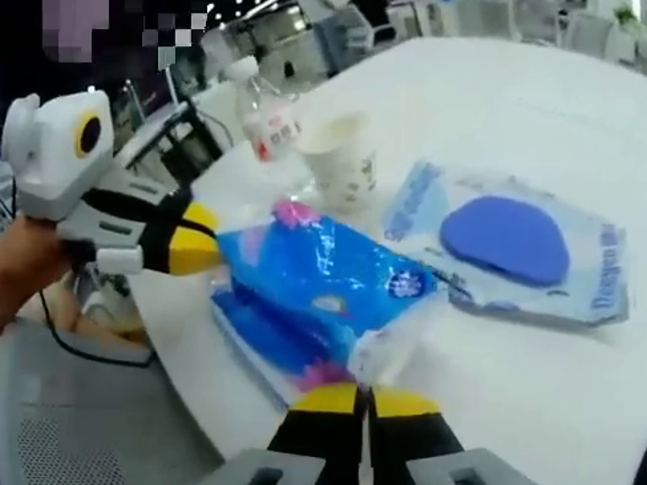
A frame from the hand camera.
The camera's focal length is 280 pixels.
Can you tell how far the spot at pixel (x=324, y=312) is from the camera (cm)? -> Approx. 13.5 cm.
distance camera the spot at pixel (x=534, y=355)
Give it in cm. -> Approx. 13.4 cm.
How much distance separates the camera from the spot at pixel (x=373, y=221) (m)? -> Approx. 0.269 m.
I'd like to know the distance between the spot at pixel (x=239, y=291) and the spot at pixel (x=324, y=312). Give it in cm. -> Approx. 5.9 cm.
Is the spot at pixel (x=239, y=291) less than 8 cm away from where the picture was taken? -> No.
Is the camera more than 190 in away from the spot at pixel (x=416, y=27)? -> No.
